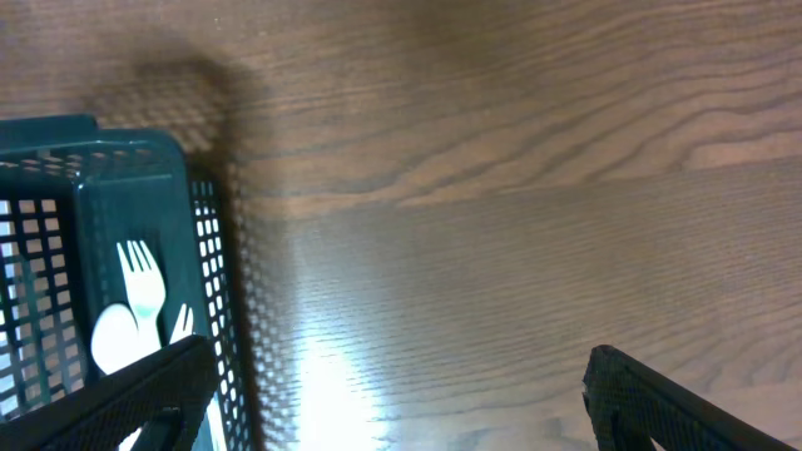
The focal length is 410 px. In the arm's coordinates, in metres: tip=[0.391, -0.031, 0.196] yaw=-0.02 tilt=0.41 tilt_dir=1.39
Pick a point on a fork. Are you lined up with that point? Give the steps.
Fork: at (145, 292)
Going straight down, the gripper lands at: (379, 264)
Offset right in the picture ≈ -0.164 m
Offset up in the picture ≈ -0.018 m
Picture right, in the arm's axes = (cos(yaw), sin(yaw)) = (cos(-0.02), sin(-0.02)) = (1.000, -0.020)
Picture up, in the arm's axes = (-sin(yaw), cos(yaw)) = (0.020, 1.000)
Move = offset right × picture right + offset up × picture up = -0.164 × (1.000, -0.020) + (-0.018) × (0.020, 1.000) = (-0.164, -0.015) m
Target = tip + move = (0.391, -0.031) + (-0.164, -0.015) = (0.227, -0.046) m
Distance to move = √((-0.164)² + (-0.015)²) = 0.165 m
Lined up (within 0.02 m)? 0.165 ≥ 0.02, so no
